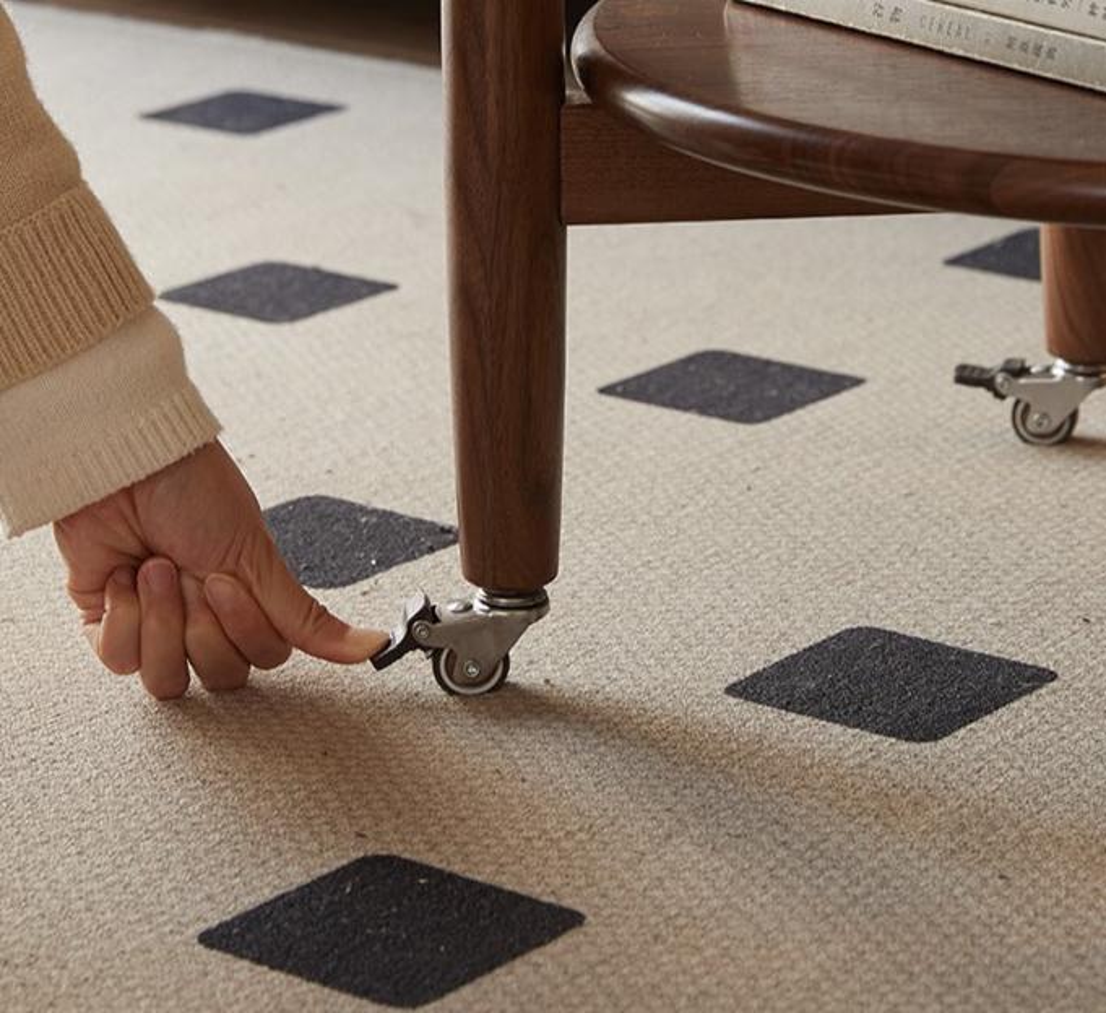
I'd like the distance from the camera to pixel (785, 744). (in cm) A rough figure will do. 125 cm
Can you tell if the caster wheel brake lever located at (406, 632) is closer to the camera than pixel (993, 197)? no
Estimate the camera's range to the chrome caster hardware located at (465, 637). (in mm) 1285 mm
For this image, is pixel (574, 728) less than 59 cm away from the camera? no
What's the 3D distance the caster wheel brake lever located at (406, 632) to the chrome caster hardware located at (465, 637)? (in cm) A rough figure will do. 2 cm
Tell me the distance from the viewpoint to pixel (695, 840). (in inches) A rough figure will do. 47 in
